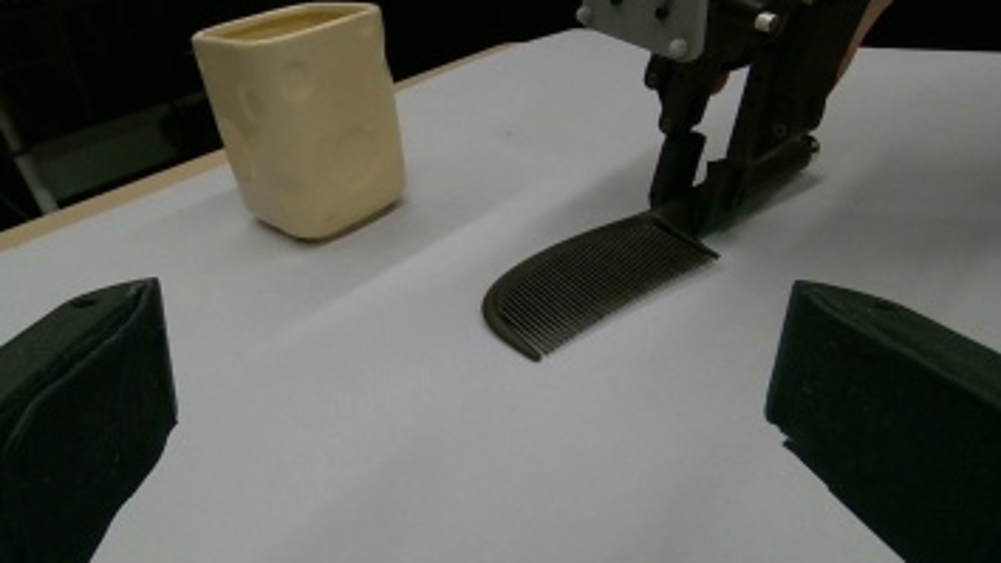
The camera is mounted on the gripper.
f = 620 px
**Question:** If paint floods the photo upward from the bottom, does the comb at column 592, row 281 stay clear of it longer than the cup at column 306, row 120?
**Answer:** no

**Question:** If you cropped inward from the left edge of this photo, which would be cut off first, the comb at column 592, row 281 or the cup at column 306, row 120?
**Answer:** the cup

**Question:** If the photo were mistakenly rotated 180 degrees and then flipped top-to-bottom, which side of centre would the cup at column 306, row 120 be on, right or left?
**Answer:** right

